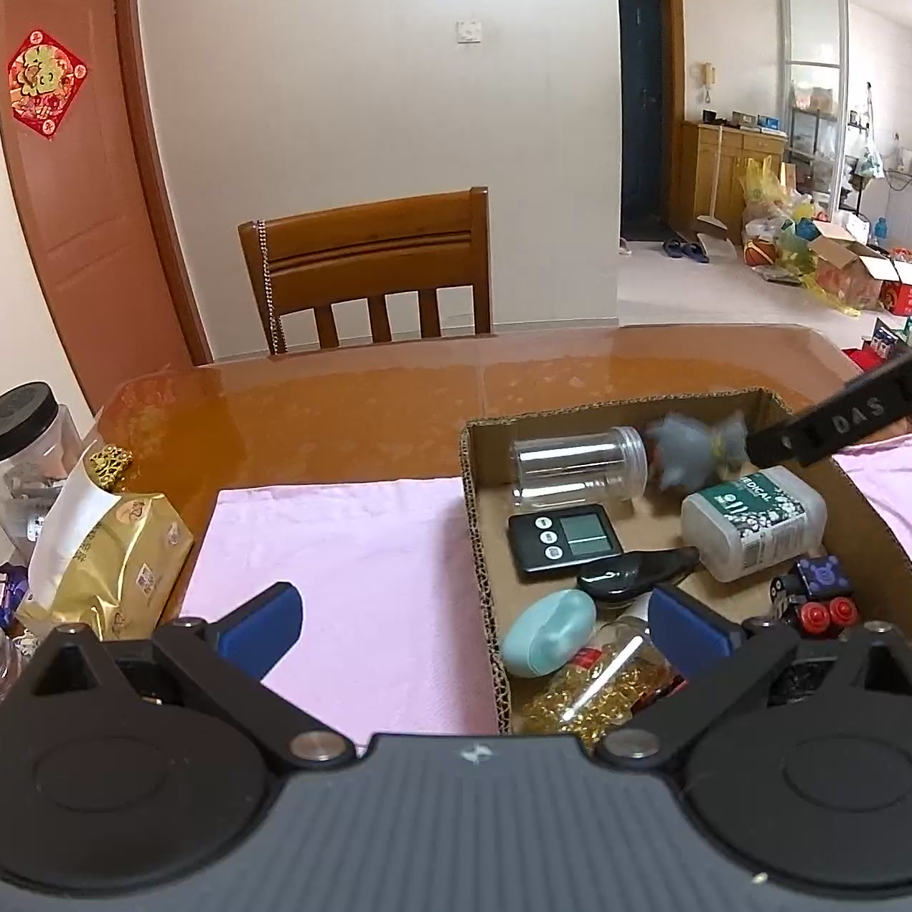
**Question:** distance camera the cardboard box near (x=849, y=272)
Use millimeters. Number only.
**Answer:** 2338

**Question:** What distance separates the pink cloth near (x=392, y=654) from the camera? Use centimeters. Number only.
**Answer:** 30.6

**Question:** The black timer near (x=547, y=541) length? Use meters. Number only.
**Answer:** 0.070

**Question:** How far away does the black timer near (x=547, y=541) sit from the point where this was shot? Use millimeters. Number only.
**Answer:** 340

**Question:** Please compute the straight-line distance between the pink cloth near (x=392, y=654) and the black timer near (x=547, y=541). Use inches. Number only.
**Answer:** 4.8

